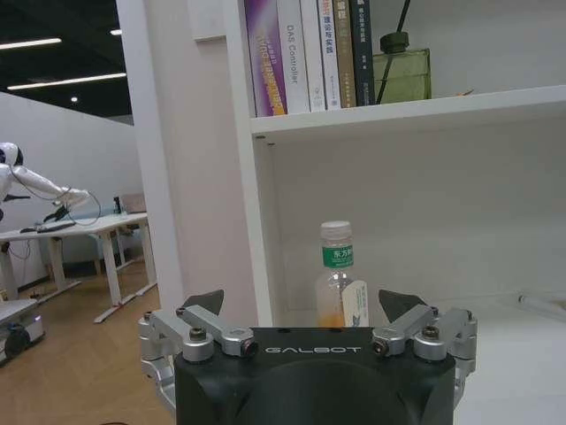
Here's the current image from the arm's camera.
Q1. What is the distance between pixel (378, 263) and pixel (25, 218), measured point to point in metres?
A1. 4.12 metres

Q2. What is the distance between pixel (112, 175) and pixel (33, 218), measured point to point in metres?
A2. 1.70 metres

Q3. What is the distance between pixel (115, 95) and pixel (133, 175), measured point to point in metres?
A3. 1.61 metres

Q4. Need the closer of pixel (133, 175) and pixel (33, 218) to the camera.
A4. pixel (33, 218)

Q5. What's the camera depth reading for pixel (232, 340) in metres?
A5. 0.15 metres

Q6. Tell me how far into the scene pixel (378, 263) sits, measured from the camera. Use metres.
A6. 0.68 metres

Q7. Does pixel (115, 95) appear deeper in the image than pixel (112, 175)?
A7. yes

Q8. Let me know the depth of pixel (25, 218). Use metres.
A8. 3.61 metres

